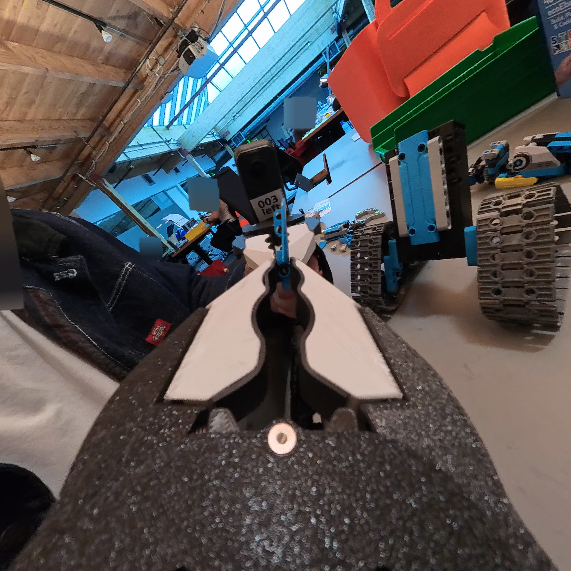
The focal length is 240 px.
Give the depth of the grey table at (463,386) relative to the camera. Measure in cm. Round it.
about 17 centimetres
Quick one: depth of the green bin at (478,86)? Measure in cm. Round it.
about 39 centimetres
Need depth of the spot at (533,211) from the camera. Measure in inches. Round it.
about 6 inches
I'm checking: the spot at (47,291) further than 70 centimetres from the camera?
no
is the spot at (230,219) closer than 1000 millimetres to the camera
no
